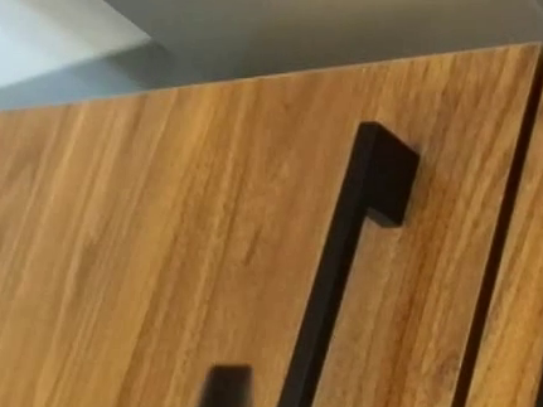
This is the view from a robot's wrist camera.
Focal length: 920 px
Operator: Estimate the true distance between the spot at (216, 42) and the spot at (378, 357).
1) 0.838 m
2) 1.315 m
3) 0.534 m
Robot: 3) 0.534 m
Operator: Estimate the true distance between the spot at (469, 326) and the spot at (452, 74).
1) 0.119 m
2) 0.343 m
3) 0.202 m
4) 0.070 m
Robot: 1) 0.119 m
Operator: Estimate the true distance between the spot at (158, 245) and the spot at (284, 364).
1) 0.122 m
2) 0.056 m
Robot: 1) 0.122 m
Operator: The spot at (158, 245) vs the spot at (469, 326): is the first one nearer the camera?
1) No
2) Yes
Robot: 1) No
